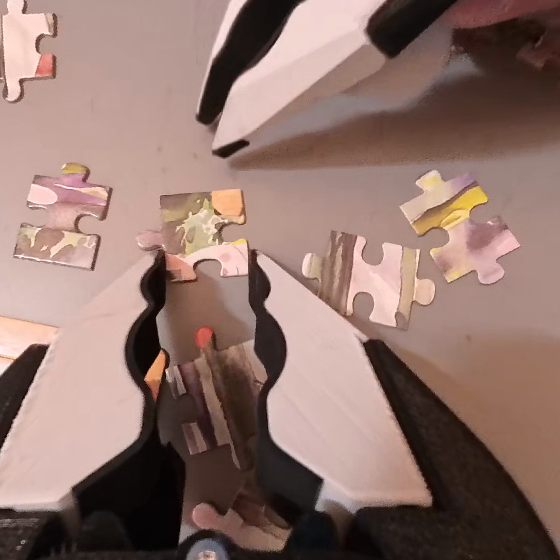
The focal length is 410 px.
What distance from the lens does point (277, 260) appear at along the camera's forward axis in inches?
6.23

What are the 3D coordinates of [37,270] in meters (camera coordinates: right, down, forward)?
(-0.093, -0.003, 0.144)

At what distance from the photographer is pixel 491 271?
168 millimetres

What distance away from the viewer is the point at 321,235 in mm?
163

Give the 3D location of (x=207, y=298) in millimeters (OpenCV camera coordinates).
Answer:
(-29, 7, 151)

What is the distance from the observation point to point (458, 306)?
0.536 ft

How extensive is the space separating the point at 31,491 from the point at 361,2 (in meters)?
0.125

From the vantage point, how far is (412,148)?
0.176 m

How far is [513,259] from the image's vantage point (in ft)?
0.558

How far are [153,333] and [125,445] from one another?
0.124 ft

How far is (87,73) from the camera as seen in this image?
0.166 meters

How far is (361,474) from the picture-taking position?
0.223ft

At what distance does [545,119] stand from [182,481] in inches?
7.67

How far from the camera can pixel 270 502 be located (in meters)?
0.125

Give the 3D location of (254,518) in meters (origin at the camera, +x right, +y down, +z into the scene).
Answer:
(-0.010, 0.080, 0.136)
